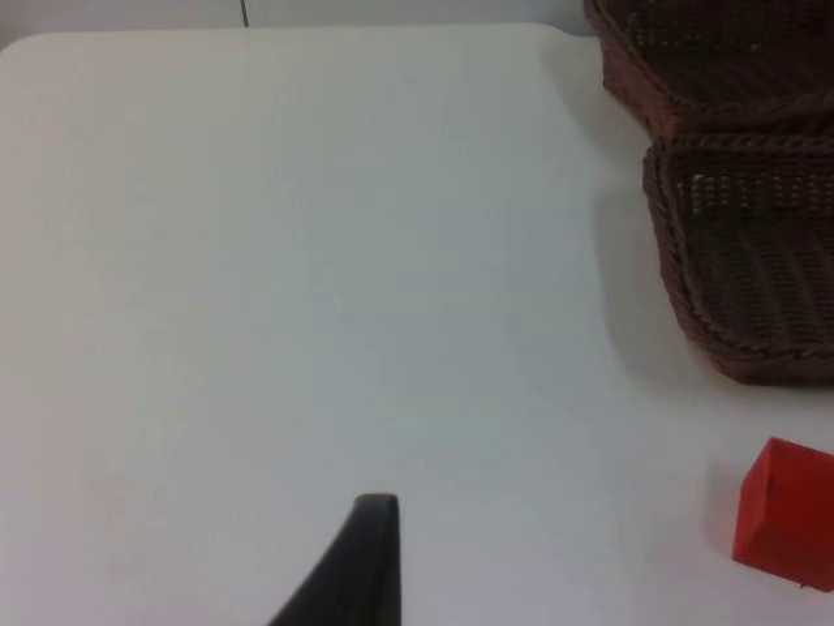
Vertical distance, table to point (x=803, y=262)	0.6 inches.
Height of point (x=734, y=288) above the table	0.7 inches.
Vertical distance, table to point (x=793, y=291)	0.6 inches.
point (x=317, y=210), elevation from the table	0.0 inches.
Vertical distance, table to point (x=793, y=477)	1.9 inches.
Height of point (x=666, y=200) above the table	2.5 inches.
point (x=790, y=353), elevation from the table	2.4 inches.
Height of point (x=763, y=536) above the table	1.2 inches.
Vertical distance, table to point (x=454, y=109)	0.0 inches.
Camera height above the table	15.5 inches.
